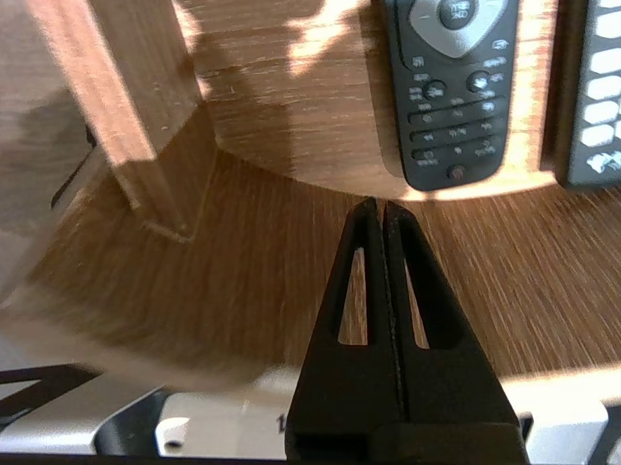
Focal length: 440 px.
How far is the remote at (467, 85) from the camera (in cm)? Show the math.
Real size ≈ 4.6 cm
Edge pixels: (393, 85), (511, 85)
Size in pixels = 511 − 393 = 118 px
Distance from the camera = focal length × real size ÷ size in pixels = 440 × 4.6 ÷ 118 = 17.2 cm
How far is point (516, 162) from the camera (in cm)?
20.0
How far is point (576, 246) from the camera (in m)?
0.179
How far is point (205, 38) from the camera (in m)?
0.162
